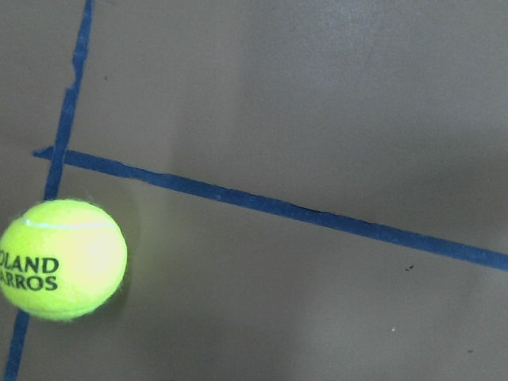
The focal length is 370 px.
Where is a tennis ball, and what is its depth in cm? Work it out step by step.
Position in the image: (64, 250)
Edge pixels: (63, 199), (63, 320)
Size in the image = 320 − 199 = 121 px
True size ≈ 6.7 cm
Depth = focal length × true size / size in the image = 370 × 6.7 / 121 = 20.5 cm
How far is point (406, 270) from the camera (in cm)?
23.5
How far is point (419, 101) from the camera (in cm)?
23.1
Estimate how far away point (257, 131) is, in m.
0.24
